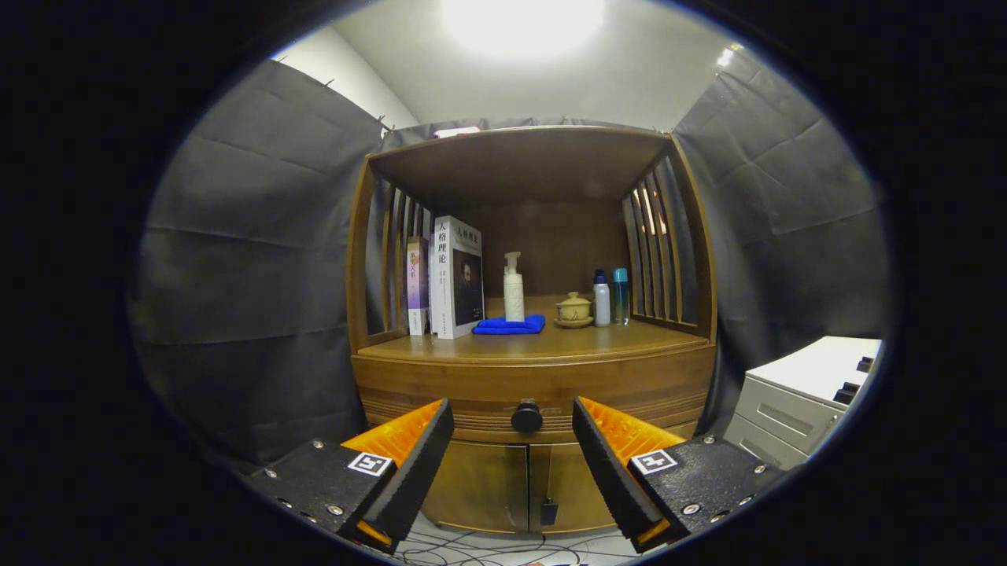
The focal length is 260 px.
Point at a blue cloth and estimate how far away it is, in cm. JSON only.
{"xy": [494, 325], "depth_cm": 51.4}
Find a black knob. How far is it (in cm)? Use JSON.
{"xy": [525, 419], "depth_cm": 25.7}
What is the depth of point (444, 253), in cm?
47.4
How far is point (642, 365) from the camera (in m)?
0.279
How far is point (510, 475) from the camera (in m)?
0.288
